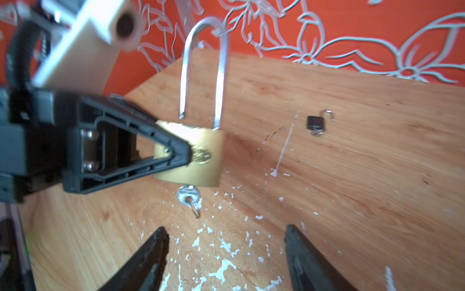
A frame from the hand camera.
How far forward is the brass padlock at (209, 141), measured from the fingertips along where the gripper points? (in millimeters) Along where the gripper points, the separation between its tips and the brass padlock at (209, 141) is 52 millimeters.
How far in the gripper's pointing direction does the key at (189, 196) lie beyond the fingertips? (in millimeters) To be level with the key at (189, 196), the gripper must still advance 45 millimeters.
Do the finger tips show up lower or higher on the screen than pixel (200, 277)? The finger tips are higher in the picture.
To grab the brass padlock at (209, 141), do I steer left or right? To reach the brass padlock at (209, 141), the hand has to go left.
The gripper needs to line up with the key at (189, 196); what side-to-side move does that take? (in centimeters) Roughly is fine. Lining my fingers up with the key at (189, 196) takes a sideways move of 3 centimeters to the left.
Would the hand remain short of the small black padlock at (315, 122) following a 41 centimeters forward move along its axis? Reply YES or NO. NO
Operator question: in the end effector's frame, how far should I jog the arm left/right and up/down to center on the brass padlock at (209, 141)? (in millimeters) The in-plane displacement from the gripper axis to the brass padlock at (209, 141) amounts to 12 millimeters to the left and 30 millimeters up.
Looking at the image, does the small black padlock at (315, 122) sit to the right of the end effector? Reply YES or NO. YES
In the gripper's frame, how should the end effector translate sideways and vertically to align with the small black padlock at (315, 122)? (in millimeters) To center the small black padlock at (315, 122) on the tool axis, the gripper moves 183 millimeters to the right and 31 millimeters down.
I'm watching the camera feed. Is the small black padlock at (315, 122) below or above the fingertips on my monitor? In the shot, the small black padlock at (315, 122) is above the fingertips.
